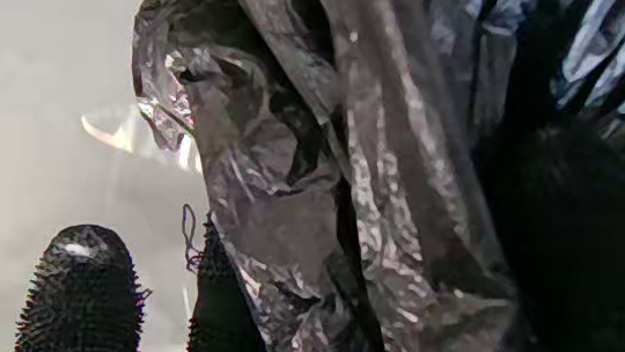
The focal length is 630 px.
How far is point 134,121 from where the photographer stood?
551 millimetres

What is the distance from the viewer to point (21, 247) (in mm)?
560

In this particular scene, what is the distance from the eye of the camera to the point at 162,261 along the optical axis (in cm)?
61.0

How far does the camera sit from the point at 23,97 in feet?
1.627

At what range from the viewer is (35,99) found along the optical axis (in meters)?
0.501

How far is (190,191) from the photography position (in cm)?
59.6

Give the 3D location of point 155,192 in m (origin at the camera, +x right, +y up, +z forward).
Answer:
(-0.141, -0.016, 0.585)

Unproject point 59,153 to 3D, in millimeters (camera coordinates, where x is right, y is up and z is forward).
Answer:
(-206, 17, 534)

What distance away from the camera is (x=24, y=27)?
467 mm

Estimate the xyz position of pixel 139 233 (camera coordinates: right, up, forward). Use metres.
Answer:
(-0.158, -0.054, 0.593)

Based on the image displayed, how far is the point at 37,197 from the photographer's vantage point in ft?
1.789

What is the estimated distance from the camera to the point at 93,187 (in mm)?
560
